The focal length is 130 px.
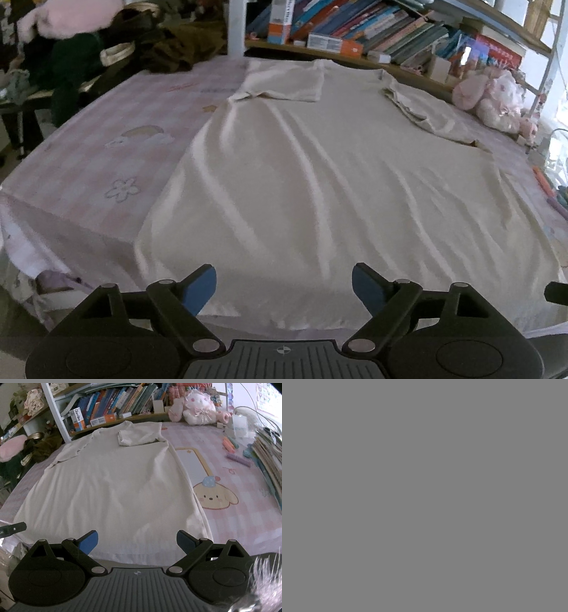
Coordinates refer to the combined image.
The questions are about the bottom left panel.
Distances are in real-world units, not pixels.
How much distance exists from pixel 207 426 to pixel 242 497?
0.423m

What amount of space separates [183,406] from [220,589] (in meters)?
0.633

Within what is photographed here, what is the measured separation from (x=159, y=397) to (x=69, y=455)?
0.530 meters

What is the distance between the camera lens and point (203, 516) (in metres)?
0.184

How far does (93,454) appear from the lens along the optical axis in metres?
0.427

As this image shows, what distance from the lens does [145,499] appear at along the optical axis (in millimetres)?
238

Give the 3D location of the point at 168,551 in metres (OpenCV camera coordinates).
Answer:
(0.042, 0.069, 0.167)

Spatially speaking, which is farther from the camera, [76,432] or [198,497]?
[76,432]

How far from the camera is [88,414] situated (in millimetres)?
619

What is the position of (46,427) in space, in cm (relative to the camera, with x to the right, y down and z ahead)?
(-72.1, -58.5, 74.6)

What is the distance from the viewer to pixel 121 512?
9.06 inches

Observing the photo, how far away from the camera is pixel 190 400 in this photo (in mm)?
408

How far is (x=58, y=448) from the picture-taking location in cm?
65.3

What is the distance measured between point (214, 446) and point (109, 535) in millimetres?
385

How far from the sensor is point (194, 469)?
0.903 feet

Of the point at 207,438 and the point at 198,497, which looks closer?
the point at 198,497

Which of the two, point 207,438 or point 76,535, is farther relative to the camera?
point 207,438
